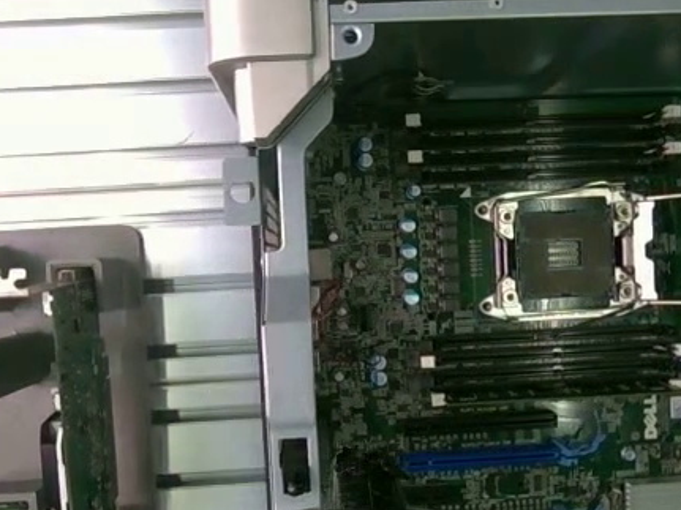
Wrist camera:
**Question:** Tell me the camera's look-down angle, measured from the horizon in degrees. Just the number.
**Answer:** 89

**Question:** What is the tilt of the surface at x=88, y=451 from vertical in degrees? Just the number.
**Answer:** 1

